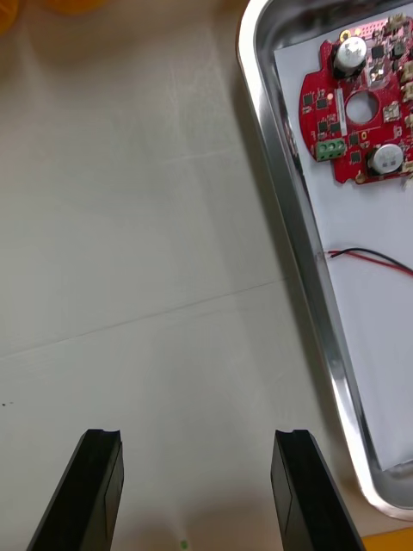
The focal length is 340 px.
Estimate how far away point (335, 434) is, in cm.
24.9
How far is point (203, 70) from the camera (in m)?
0.21
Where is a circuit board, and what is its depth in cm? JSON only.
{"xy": [362, 113], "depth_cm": 20.4}
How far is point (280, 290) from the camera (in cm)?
23.5
